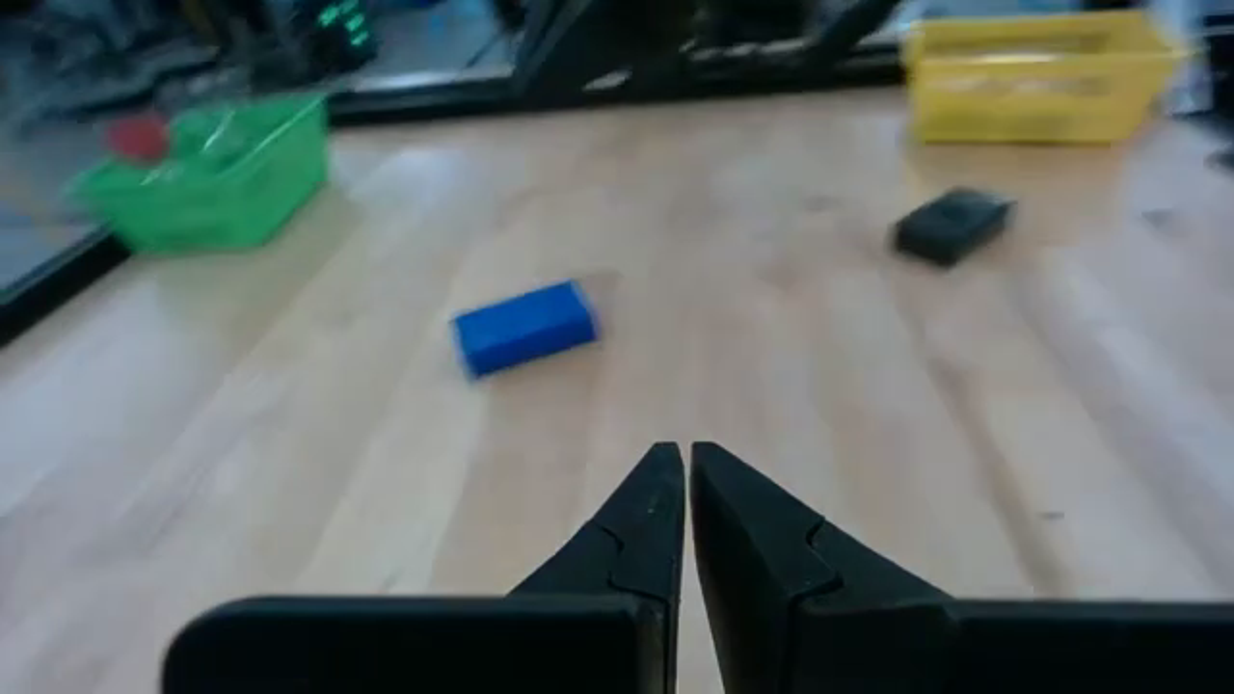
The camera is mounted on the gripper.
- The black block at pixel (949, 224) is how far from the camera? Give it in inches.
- 12.4 in.
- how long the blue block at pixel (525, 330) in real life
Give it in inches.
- 2.5 in.
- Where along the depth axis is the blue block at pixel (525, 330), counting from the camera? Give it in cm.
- 28.3 cm.
